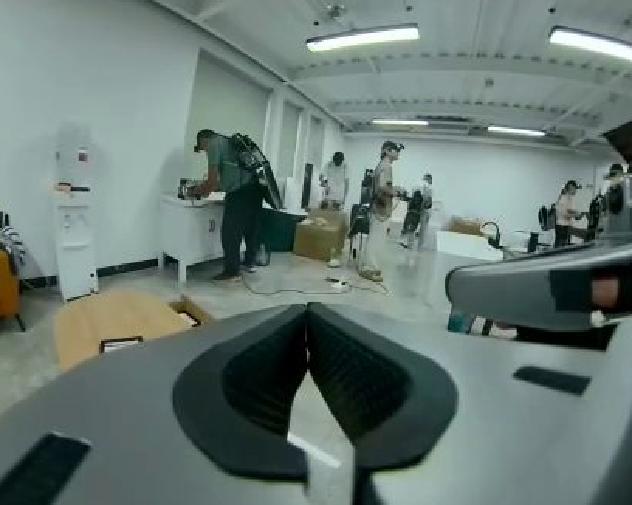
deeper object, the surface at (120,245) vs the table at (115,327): surface at (120,245)
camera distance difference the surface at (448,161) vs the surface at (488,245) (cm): 183
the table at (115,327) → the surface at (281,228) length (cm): 253
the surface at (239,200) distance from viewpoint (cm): 201
